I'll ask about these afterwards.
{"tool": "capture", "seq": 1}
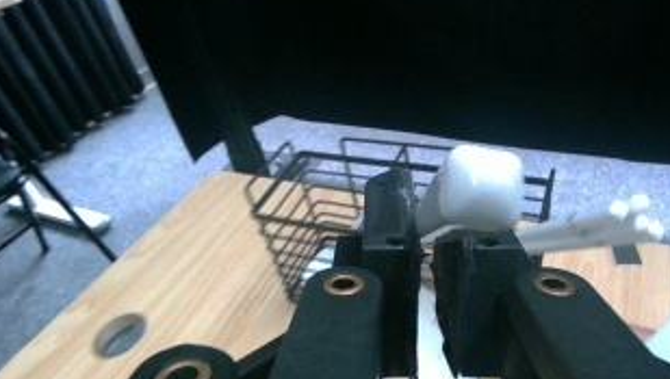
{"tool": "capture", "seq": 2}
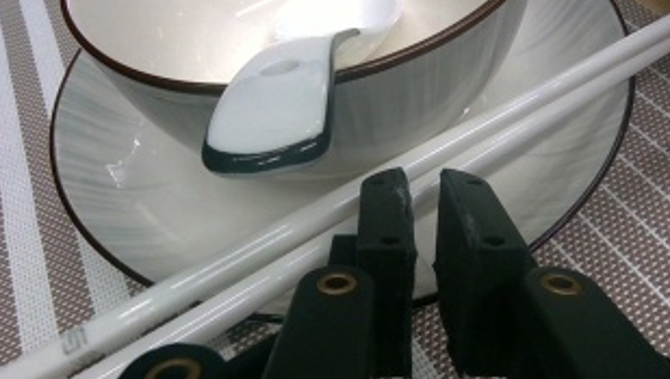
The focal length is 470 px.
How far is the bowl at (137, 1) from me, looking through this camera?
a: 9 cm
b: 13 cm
b
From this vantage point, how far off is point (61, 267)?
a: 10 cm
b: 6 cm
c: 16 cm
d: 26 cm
c
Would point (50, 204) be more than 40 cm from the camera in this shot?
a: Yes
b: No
b
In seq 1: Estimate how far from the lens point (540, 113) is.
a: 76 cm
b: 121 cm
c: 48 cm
b
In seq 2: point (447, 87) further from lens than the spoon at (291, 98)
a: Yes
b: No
a
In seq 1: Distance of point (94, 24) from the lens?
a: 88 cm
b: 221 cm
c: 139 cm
b
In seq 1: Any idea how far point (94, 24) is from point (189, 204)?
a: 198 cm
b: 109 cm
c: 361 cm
a
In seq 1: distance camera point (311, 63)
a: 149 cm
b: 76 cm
a
